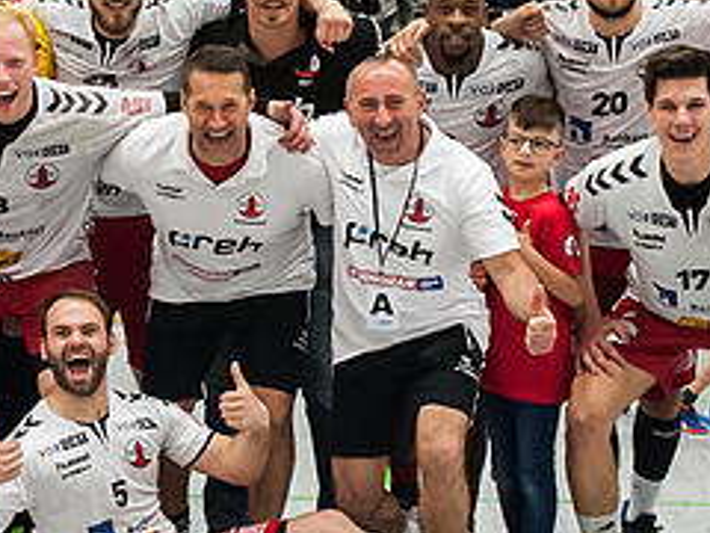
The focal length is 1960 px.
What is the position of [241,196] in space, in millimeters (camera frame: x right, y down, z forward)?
(-414, -253, 7180)

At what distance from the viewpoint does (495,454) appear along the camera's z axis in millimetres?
7640

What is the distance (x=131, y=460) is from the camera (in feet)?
21.7

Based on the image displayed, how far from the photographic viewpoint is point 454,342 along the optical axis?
7.20 metres

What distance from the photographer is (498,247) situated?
274 inches

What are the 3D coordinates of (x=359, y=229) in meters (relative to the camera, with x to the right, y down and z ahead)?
(0.01, -0.13, 7.16)

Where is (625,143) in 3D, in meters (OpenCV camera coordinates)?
(1.10, -0.51, 8.29)

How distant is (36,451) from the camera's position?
6537mm

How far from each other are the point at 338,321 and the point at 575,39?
1731 millimetres

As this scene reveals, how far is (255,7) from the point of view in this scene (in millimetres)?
7602

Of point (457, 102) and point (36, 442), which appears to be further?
point (457, 102)

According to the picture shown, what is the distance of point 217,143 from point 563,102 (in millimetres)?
1805

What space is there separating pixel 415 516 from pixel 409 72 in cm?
204

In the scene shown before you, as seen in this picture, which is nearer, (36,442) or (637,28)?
(36,442)

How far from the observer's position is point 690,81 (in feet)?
23.0

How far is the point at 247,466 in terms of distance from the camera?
6796 millimetres

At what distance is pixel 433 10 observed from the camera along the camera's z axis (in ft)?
26.2

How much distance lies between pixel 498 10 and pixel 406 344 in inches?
450

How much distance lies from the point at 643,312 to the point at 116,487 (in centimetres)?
210

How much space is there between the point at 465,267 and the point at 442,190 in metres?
0.32
